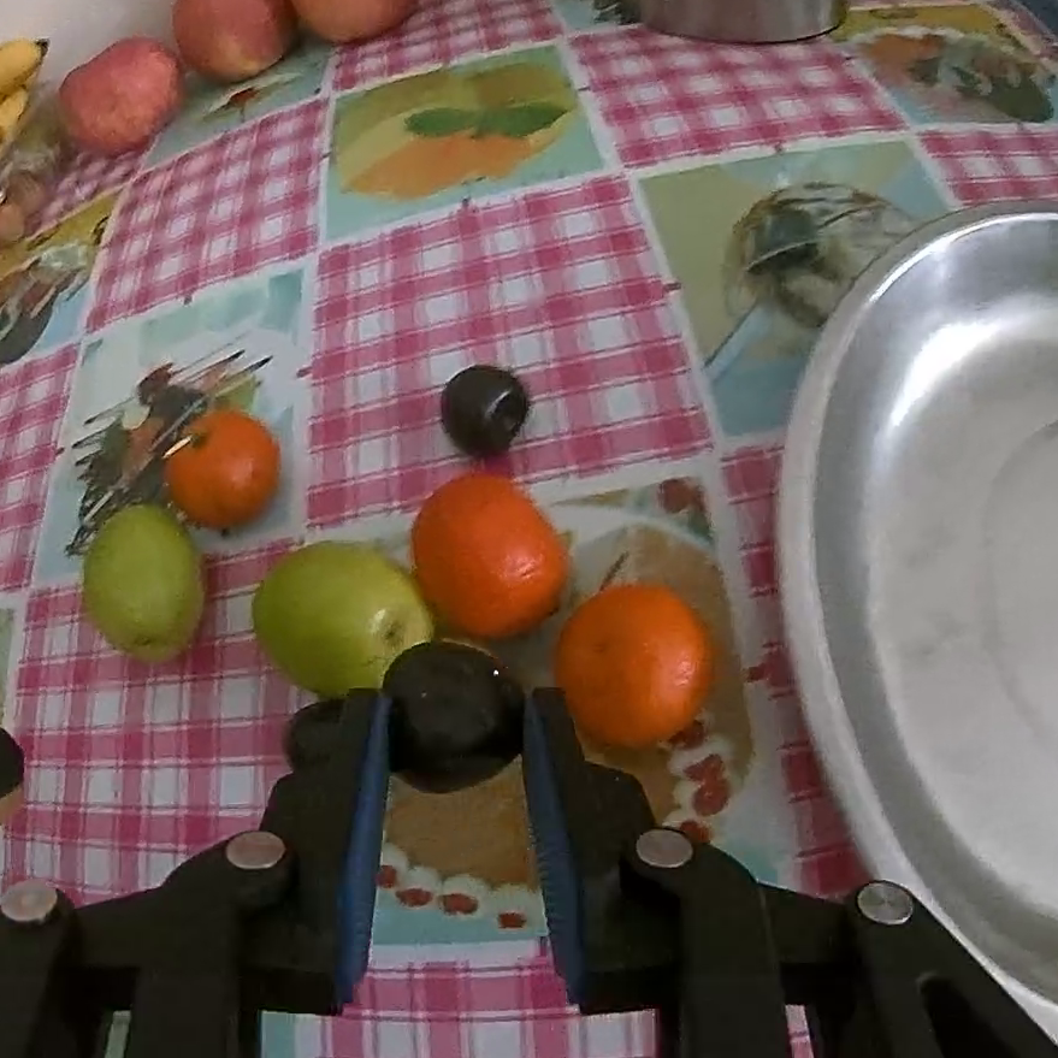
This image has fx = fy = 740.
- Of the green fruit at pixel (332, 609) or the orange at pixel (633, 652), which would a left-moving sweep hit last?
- The green fruit.
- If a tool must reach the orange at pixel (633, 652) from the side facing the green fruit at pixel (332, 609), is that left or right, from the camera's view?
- Left.
